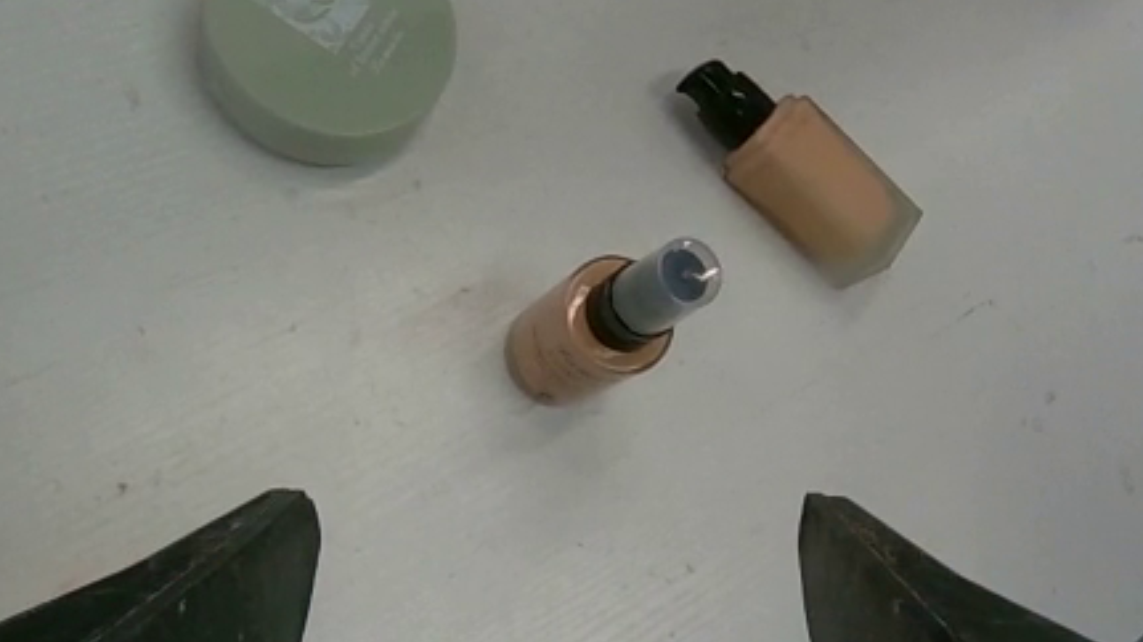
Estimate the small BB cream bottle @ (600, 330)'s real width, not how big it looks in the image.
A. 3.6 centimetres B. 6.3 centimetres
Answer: A.
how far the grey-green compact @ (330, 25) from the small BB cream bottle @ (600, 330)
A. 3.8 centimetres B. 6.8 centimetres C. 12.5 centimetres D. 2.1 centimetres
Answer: C.
